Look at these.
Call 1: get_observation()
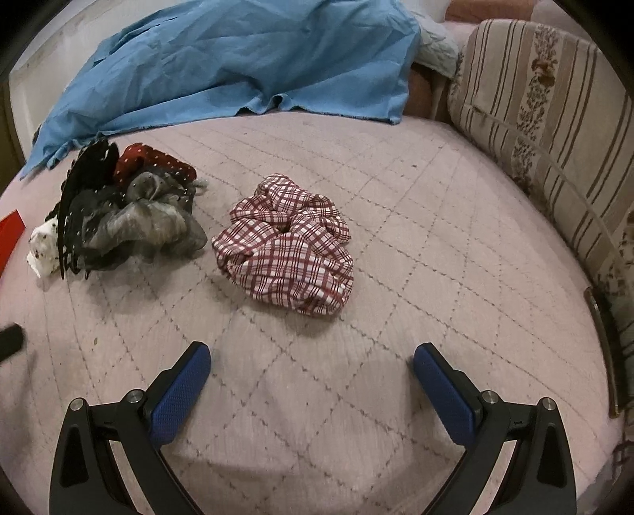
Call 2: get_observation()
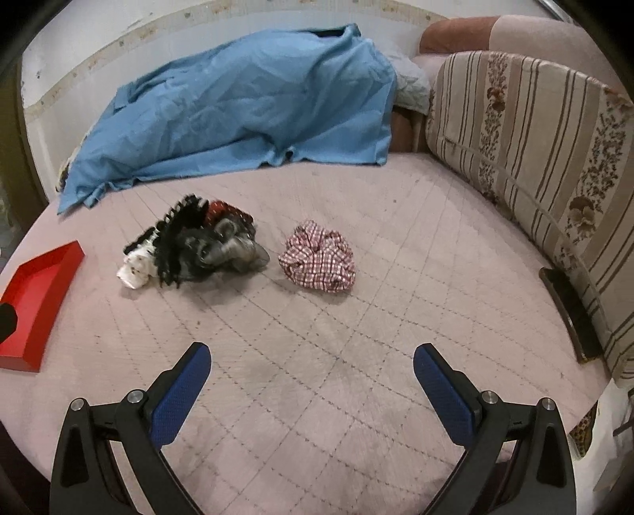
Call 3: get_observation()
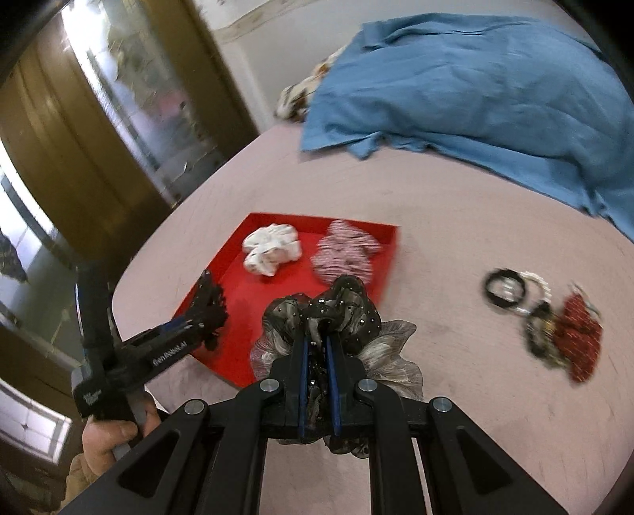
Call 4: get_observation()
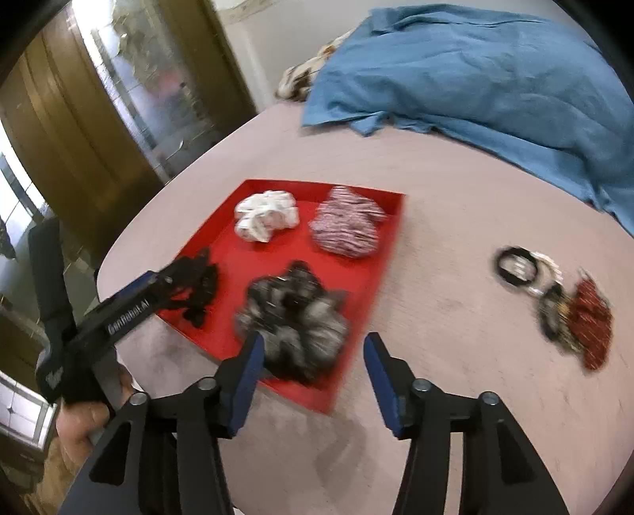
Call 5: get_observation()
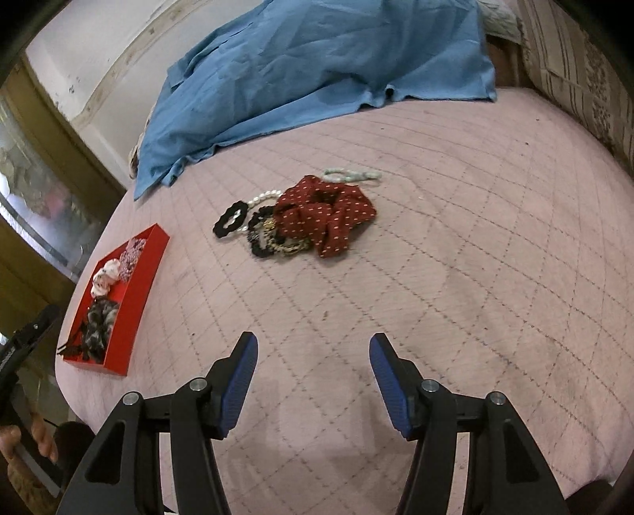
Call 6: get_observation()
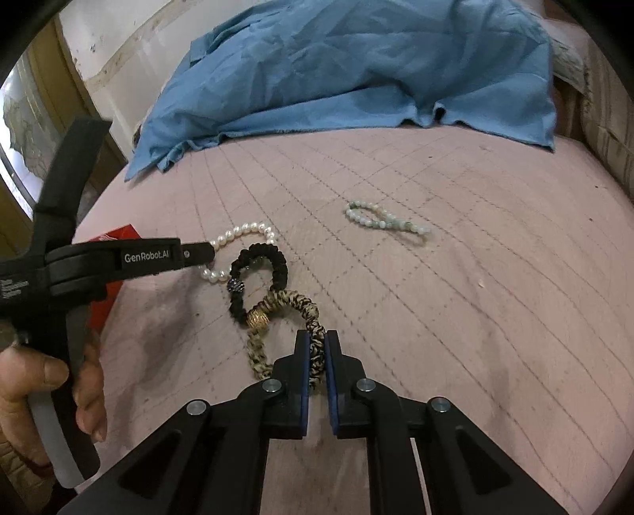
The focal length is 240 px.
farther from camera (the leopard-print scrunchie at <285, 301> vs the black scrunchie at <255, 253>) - the black scrunchie
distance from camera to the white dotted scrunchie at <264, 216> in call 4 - 0.257 m
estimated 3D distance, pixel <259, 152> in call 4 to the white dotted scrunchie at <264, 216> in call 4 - 0.313 m
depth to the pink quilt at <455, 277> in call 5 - 0.154 m
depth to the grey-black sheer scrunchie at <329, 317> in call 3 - 0.118 m
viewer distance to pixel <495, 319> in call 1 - 0.124 m
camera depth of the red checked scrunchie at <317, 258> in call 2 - 0.230 m
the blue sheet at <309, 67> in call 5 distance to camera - 0.349 m
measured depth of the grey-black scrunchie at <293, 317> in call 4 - 0.180 m
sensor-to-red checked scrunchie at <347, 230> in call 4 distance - 0.232 m
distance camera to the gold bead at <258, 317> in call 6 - 0.152 m
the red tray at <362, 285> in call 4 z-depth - 0.230 m
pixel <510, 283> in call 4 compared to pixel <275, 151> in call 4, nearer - pixel <510, 283> in call 4
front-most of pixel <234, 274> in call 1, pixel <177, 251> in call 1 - pixel <234, 274> in call 1
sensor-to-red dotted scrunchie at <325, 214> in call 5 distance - 0.197 m
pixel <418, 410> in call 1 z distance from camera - 0.093 m
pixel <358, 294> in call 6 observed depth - 0.156 m
